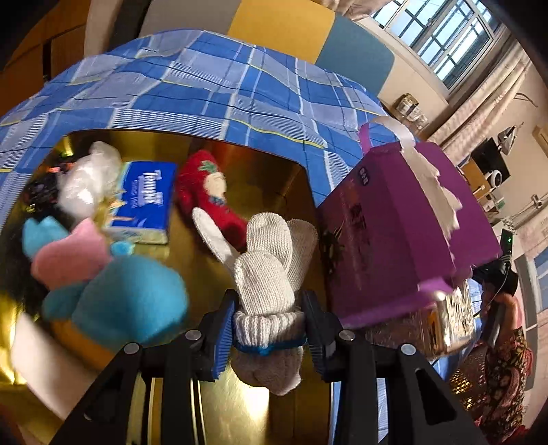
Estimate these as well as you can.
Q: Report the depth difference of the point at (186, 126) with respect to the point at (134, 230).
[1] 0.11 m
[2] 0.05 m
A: [1]
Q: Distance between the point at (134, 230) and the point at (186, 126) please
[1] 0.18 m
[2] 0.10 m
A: [1]
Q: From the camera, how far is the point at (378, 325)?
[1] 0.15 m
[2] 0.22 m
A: [1]
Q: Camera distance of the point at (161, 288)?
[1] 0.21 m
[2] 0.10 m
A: [2]
